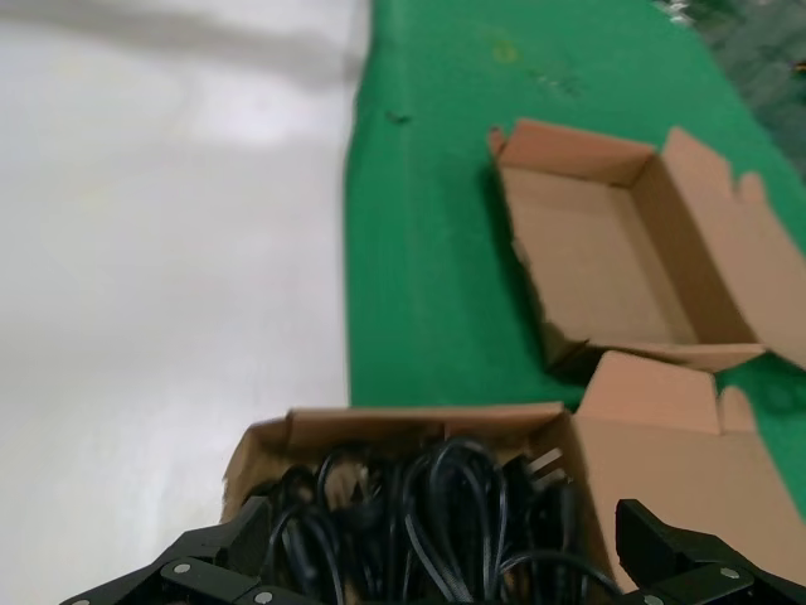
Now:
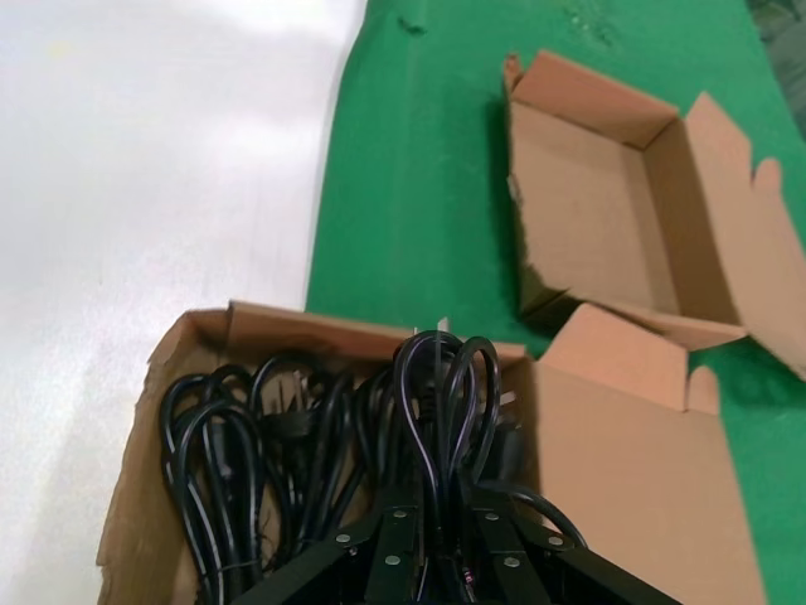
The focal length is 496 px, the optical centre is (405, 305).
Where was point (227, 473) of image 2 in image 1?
[311, 574]
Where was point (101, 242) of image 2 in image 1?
[158, 370]
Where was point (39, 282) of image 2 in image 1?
[109, 418]
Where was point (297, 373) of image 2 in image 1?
[358, 466]
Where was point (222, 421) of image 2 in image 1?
[296, 523]
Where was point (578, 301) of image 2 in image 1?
[601, 350]
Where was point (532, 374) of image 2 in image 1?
[572, 428]
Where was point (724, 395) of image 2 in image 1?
[757, 410]
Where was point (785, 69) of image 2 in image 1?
[742, 71]
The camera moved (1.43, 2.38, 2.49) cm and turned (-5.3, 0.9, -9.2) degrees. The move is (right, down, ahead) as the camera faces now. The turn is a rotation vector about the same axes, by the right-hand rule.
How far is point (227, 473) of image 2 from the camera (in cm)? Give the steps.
Same point in image 1: (311, 574)
Lens distortion: small
Without the rotation = (311, 574) rotated by (5.3, -0.9, 9.2) degrees = (270, 500)
Shift in x = 270 - 227 = 43 px
Pixels from centre = 270 - 405 = -135 px
Depth = (focal length * move right - pixels from centre * move ahead) / shift = (496 * 1.43 - (-135) * 2.49) / 43 = (709.28 - (-336.15)) / 43 = 1045.43 / 43 = 24.3 cm
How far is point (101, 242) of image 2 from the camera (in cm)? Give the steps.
Same point in image 1: (158, 370)
Lens distortion: small
Without the rotation = (158, 370) rotated by (5.3, -0.9, 9.2) degrees = (146, 283)
Shift in x = 146 - 101 = 45 px
Pixels from centre = 146 - 405 = -259 px
Depth = (focal length * move right - pixels from centre * move ahead) / shift = (496 * 1.43 - (-259) * 2.49) / 45 = (709.28 - (-644.91)) / 45 = 1354.19 / 45 = 30.1 cm
